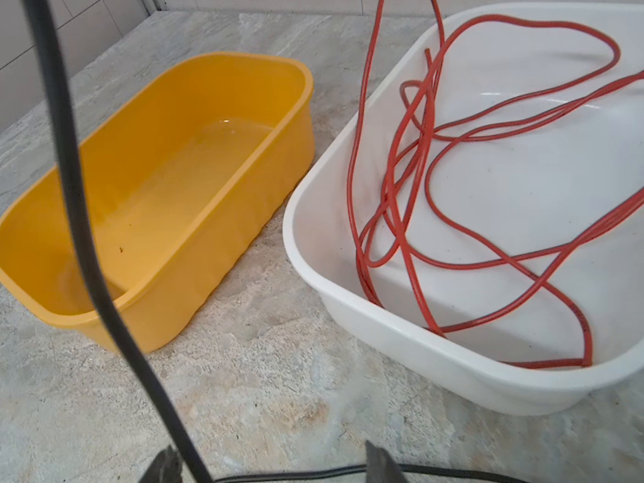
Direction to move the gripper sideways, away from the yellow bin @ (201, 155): right.
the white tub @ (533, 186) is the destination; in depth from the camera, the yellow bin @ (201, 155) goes closer
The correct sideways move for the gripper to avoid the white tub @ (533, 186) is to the left.
